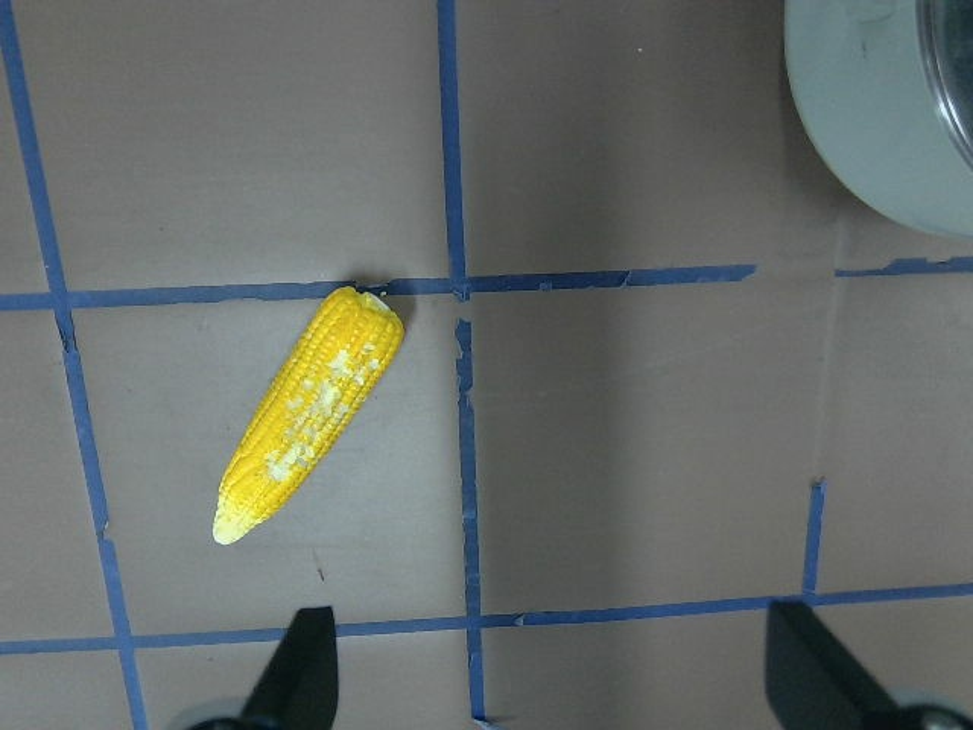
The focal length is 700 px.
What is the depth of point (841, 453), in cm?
47.7
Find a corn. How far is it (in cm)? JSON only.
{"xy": [350, 342], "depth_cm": 39.1}
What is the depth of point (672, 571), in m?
0.494
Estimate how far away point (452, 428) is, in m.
0.457
